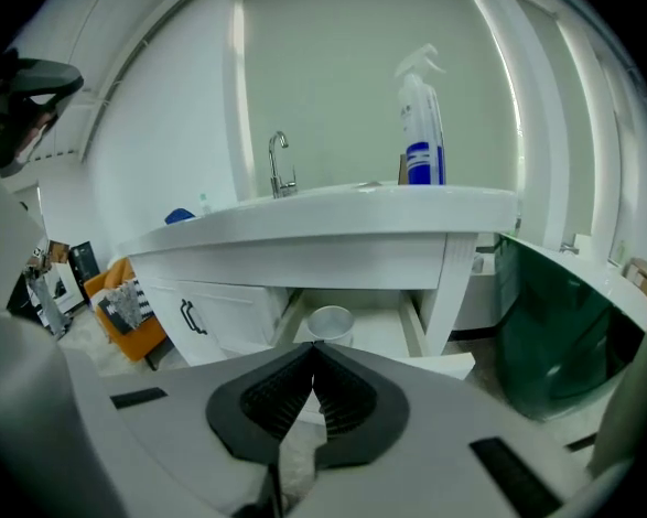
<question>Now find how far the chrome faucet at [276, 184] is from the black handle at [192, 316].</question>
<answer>approximately 55.7 centimetres</answer>
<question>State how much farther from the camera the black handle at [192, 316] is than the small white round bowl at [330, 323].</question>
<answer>approximately 9.8 centimetres</answer>
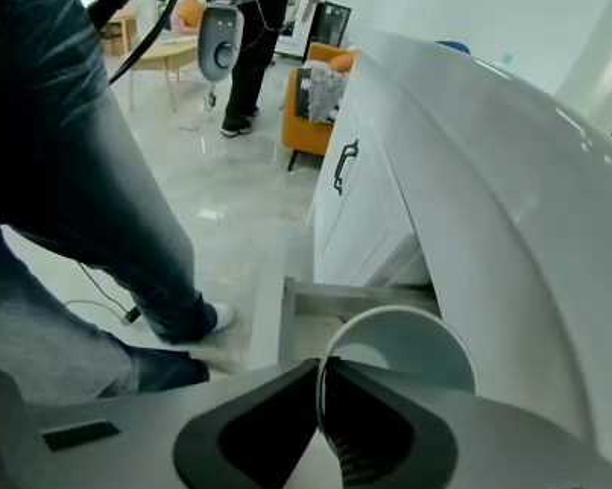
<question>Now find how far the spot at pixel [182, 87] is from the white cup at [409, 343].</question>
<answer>approximately 262.8 centimetres</answer>
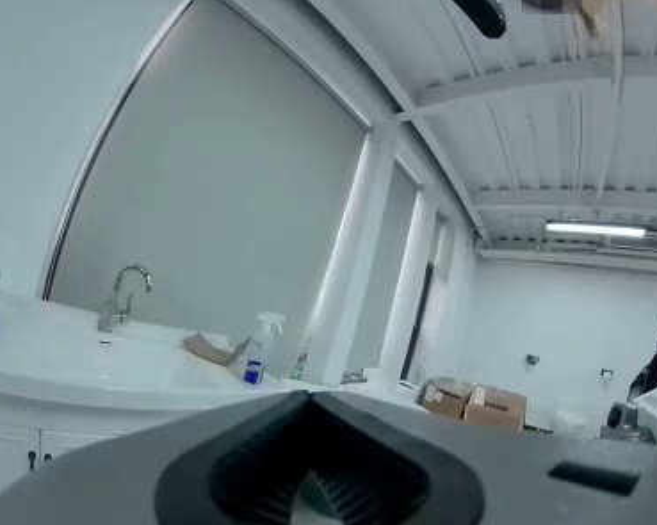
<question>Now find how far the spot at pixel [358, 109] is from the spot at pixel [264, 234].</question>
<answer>approximately 131.3 centimetres</answer>
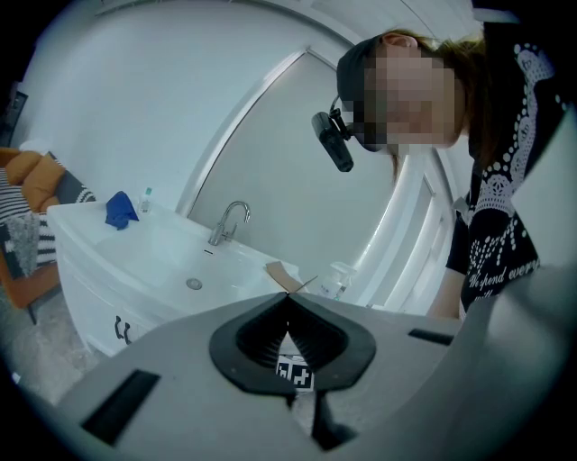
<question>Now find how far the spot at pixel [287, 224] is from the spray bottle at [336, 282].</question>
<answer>approximately 61.3 centimetres</answer>
